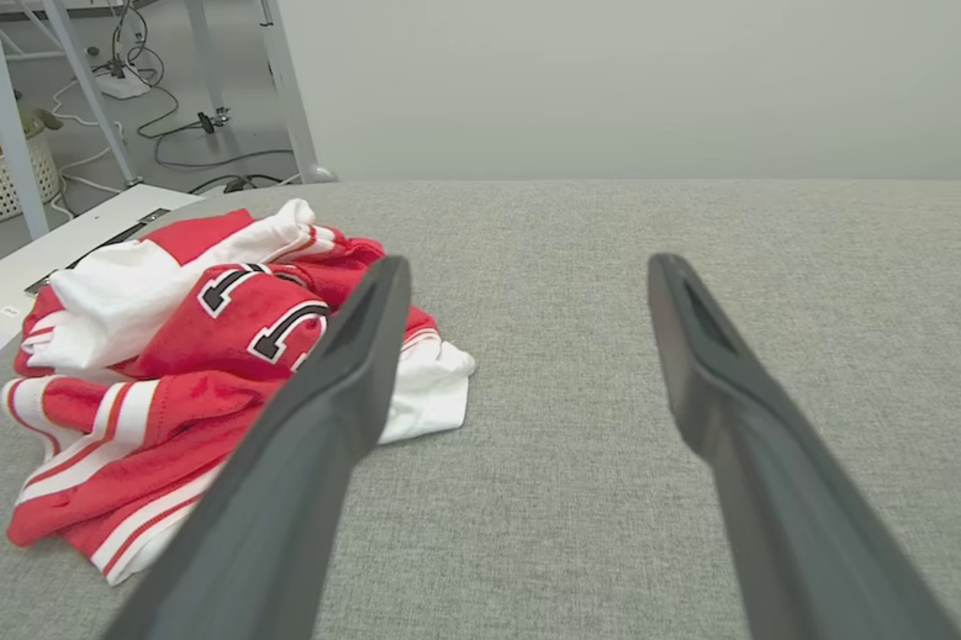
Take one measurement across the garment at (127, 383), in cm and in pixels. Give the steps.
Real size: about 15.5 cm
Endpoints: (12, 539), (252, 218)
Size in pixels = sqrt((252 - 12)^2 + (539 - 218)^2) = 401 px
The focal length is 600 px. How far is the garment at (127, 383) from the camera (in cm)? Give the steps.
Depth = focal length * real size / size in pixels = 600 * 15.5 / 401 = 23.2 cm
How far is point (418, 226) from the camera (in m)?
0.411
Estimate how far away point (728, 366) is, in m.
0.080
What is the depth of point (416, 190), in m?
0.468
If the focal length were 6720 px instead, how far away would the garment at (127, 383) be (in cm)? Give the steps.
Depth = focal length * real size / size in pixels = 6720 * 15.5 / 401 = 259.8 cm
